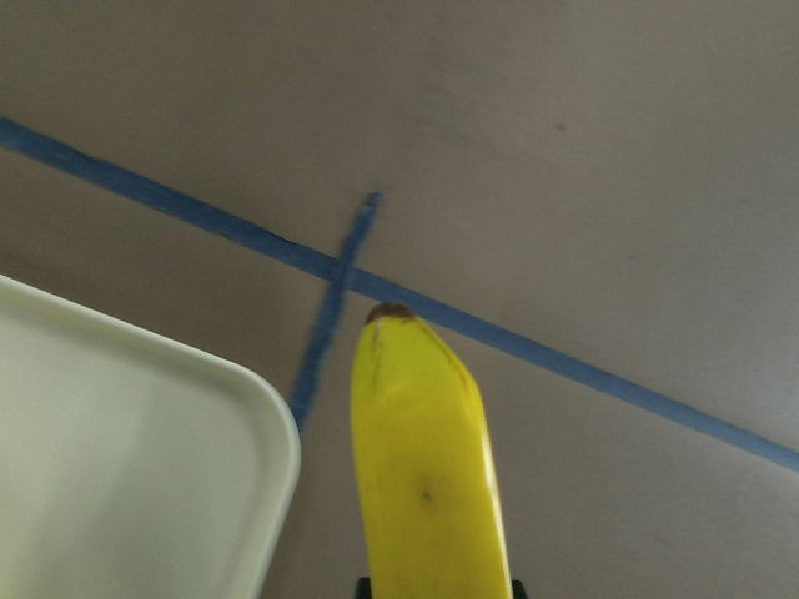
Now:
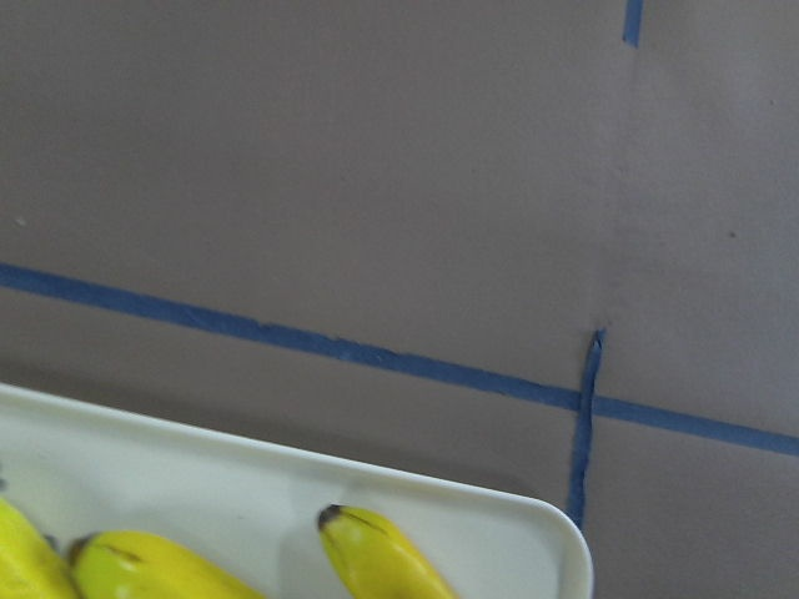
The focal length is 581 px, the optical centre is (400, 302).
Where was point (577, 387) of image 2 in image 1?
[333, 253]
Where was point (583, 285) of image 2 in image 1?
[365, 135]
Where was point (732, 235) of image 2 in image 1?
[557, 125]
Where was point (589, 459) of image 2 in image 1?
[330, 340]
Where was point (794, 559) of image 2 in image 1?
[562, 500]
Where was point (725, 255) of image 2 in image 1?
[546, 145]
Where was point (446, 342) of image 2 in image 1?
[164, 159]
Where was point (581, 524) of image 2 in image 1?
[303, 414]
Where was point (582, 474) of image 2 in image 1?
[317, 356]
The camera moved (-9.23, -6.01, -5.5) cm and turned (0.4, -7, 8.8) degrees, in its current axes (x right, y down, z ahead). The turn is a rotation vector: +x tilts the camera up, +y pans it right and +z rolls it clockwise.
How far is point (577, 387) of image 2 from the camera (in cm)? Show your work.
In image 1: (333, 253)
Lens distortion: small
With the camera's turn undone = (333, 253) rotated by (-0.4, 7, -8.8) degrees = (398, 263)
Shift in x = 398 - 577 = -179 px
Pixels from centre = 398 - 400 = -2 px
Depth = (focal length * move right - pixels from centre * move ahead) / shift = (581 * (-9.23) - (-2) * (-5.5)) / (-179) = (-5362.63 - 11) / (-179) = -5373.63 / (-179) = 30.0 cm
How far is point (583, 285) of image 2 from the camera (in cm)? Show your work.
In image 1: (365, 135)
Lens distortion: small
With the camera's turn undone = (365, 135) rotated by (-0.4, 7, -8.8) degrees = (411, 142)
Shift in x = 411 - 583 = -172 px
Pixels from centre = 411 - 400 = 11 px
Depth = (focal length * move right - pixels from centre * move ahead) / shift = (581 * (-9.23) - 11 * (-5.5)) / (-172) = (-5362.63 - (-60.5)) / (-172) = -5302.13 / (-172) = 30.8 cm
